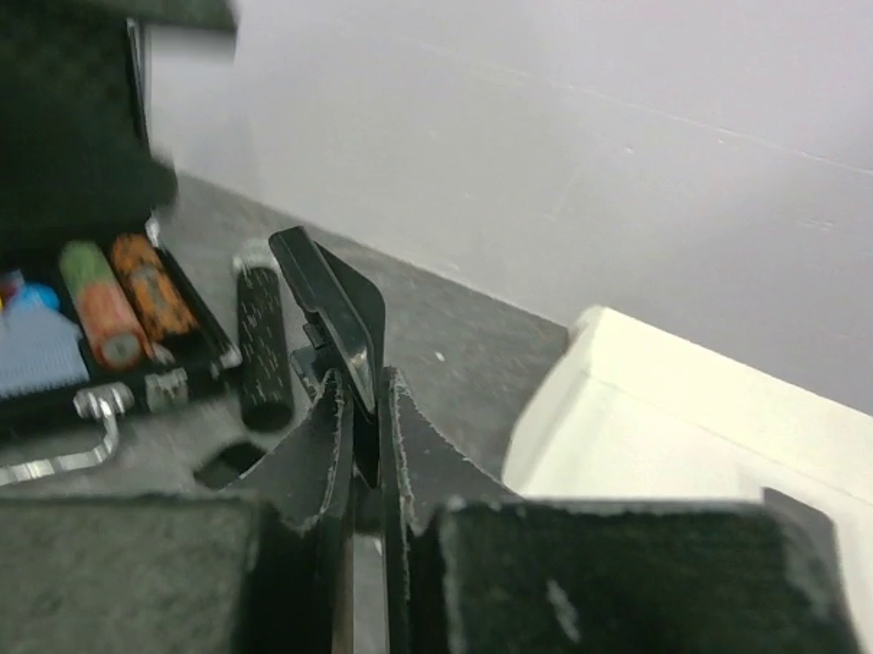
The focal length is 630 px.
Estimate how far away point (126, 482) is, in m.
0.396
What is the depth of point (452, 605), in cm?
3.4
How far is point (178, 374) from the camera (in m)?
0.437
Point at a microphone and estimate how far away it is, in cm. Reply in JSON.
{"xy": [264, 394], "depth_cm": 43.9}
